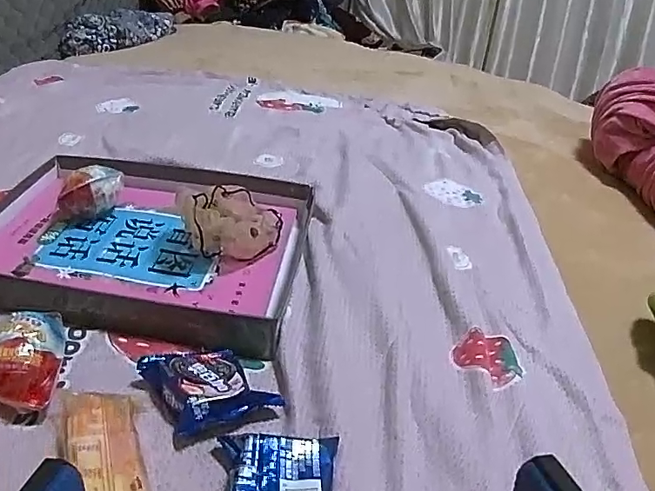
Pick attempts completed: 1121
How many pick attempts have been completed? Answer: 1121 pick attempts have been completed.
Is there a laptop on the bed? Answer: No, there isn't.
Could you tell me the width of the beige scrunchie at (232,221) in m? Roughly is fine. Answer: 0.10
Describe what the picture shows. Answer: Several wrapped snacks lie on a pale pink strawberry-print cloth beside a shallow dark-edged box with a pink and blue inside, which holds a scrunchie and another wrapped item.
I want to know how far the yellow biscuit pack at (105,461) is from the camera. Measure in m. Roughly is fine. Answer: 0.25
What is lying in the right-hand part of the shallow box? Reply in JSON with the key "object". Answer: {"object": "beige scrunchie with dark edging"}
